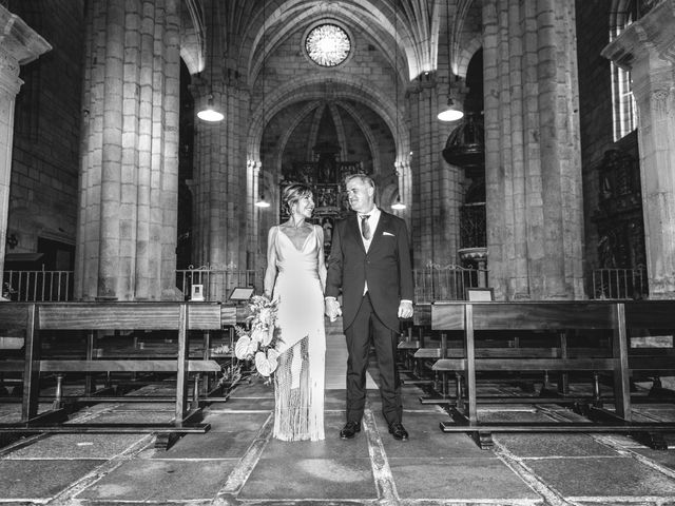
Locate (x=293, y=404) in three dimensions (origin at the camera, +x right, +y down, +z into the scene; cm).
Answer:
(-30, 104, 336)

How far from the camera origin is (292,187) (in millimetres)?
3703

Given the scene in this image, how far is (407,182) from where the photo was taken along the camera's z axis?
2445cm

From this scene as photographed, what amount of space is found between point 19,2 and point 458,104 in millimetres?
13186

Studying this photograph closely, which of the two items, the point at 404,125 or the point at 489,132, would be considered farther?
the point at 404,125

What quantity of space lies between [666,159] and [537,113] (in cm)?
316

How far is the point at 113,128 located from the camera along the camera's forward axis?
8.46 metres

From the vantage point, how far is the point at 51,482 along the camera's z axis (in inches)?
98.1

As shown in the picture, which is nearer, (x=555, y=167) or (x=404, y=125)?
(x=555, y=167)

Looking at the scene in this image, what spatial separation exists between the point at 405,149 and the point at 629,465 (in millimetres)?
22742

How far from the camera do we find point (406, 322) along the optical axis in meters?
6.79

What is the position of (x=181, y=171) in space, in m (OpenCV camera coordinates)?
(-6.73, -3.54, 21.16)

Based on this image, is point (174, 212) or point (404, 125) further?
point (404, 125)

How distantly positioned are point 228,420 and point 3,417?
1.96 meters

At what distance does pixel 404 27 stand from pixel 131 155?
1470 centimetres

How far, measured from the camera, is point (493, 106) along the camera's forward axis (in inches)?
356

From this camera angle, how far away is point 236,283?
16328mm

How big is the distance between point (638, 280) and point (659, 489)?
1155 cm

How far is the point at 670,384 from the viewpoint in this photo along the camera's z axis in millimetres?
5250

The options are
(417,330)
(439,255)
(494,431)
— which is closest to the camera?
(494,431)

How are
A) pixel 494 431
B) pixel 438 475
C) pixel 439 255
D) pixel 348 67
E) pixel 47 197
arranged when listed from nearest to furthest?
pixel 438 475, pixel 494 431, pixel 47 197, pixel 439 255, pixel 348 67

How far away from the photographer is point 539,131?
7992mm

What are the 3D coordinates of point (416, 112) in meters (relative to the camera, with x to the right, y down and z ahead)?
(2.92, -5.23, 18.17)
